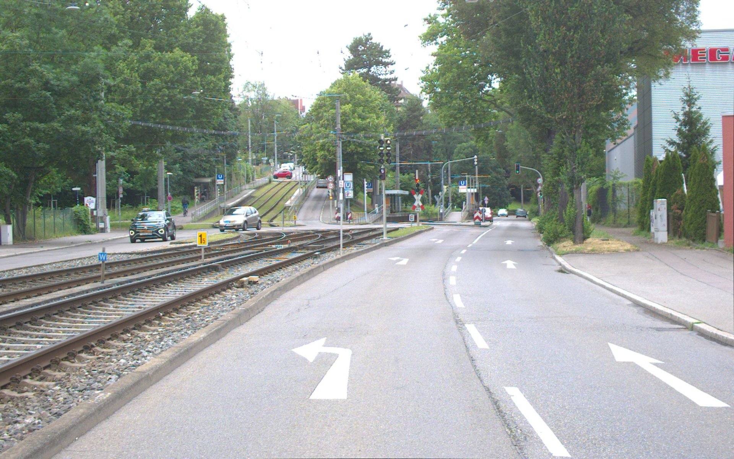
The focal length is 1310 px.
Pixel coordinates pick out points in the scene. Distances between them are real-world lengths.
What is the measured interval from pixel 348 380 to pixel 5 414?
10.3ft

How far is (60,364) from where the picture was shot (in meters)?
12.5

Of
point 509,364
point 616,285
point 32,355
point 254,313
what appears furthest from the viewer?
point 616,285

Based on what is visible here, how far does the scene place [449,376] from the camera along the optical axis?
1163 cm

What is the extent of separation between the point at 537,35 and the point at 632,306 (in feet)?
97.0

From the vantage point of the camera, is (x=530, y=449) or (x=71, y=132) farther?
(x=71, y=132)

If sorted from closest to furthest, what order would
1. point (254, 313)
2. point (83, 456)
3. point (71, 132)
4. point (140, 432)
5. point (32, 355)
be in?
point (83, 456)
point (140, 432)
point (32, 355)
point (254, 313)
point (71, 132)

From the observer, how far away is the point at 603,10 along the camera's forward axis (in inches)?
1639

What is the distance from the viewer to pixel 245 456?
7.88m

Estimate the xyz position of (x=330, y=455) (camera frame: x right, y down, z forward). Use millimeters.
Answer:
(-203, 1378, 7885)

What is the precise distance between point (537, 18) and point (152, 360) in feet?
133

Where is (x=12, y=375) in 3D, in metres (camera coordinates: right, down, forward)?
(-3.02, 1.28, 11.21)

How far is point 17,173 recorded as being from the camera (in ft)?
200

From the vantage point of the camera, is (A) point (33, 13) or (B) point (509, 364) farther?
(A) point (33, 13)

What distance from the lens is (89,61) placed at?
6679 cm

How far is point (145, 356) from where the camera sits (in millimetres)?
12814

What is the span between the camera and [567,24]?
1655 inches

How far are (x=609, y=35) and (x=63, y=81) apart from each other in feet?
103

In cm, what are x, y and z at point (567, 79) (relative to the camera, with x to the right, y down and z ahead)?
(649, -461, 4188)

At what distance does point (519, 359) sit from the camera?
13.2 meters

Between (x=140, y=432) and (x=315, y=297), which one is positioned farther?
(x=315, y=297)

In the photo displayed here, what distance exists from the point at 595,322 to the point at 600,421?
897 cm

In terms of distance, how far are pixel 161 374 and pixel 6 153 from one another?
50.6 metres
